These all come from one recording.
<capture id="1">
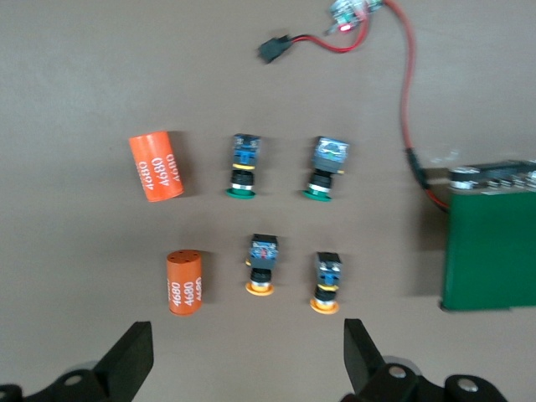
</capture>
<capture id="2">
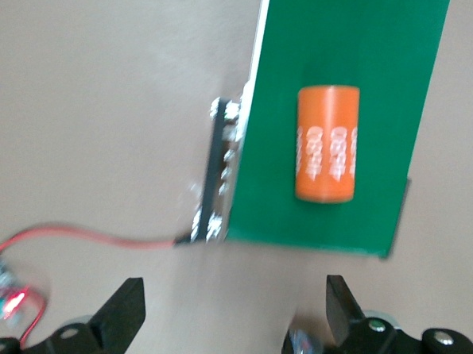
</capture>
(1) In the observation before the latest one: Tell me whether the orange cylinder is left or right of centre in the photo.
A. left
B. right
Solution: A
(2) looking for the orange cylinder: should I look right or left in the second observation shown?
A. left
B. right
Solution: B
